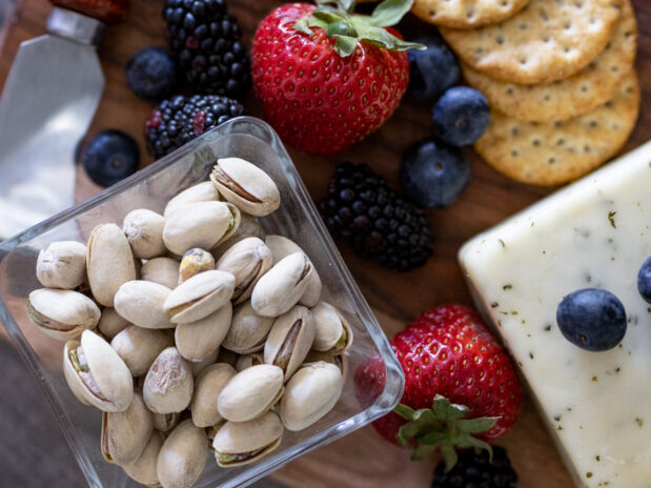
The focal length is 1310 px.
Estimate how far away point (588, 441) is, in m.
0.331
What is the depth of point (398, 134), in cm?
35.2
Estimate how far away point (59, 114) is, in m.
0.346
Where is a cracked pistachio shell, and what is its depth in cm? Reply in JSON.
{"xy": [97, 372], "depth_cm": 29.1}
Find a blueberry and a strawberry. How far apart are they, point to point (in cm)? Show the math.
Blueberry: at (433, 174), depth ≈ 34.1 cm
Strawberry: at (329, 72), depth ≈ 31.7 cm
Offset in the image plane ≈ 3.7 cm
Depth offset = 34.1 − 31.7 = 2.4 cm
Total distance = √(offset in the image plane² + depth offset²) = √(3.7² + 2.4²) = 4.4 cm
